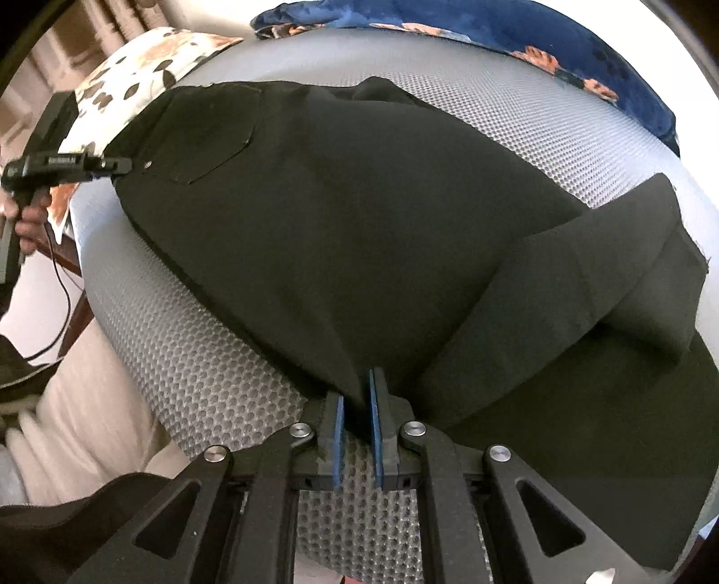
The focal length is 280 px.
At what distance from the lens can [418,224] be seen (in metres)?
0.15

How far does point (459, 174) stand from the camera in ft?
0.50

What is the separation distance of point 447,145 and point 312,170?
9.3 cm

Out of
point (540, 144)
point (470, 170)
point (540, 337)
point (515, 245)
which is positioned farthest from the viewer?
point (540, 144)

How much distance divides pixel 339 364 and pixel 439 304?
0.06 meters

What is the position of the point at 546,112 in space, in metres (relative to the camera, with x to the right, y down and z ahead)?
(0.206, -0.209, 0.194)

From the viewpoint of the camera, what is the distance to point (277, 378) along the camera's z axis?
13.0 cm

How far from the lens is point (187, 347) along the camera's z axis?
14.3 centimetres

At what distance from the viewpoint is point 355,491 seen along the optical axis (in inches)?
4.24

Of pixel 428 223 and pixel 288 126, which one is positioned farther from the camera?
pixel 288 126

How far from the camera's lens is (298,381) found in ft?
0.41

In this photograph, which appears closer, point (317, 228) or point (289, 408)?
point (289, 408)

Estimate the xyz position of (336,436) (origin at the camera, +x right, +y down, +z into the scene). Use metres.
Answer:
(-0.006, 0.040, 0.077)

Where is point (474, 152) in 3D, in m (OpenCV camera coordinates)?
(0.078, -0.101, 0.153)

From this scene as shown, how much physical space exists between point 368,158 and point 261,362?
0.14 metres

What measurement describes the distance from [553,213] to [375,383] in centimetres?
14.5

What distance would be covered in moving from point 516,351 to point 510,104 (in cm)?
26.6

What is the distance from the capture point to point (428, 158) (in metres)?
0.16

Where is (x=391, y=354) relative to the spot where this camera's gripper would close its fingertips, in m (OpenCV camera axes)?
(0.015, -0.013, 0.001)

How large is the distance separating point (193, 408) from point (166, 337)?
51mm

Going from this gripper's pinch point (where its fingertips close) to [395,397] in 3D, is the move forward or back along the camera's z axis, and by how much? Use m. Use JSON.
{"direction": "back", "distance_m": 0.031}

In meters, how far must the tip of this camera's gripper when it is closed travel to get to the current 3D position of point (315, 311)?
0.04

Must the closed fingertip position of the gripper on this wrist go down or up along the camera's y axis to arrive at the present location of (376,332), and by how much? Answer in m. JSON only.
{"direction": "up", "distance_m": 0.023}

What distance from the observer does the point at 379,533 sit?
3.88 inches

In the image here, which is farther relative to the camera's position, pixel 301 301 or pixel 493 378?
pixel 301 301

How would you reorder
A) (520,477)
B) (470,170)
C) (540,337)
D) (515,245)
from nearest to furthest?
(520,477) → (540,337) → (515,245) → (470,170)

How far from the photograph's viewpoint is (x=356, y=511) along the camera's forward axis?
104 millimetres
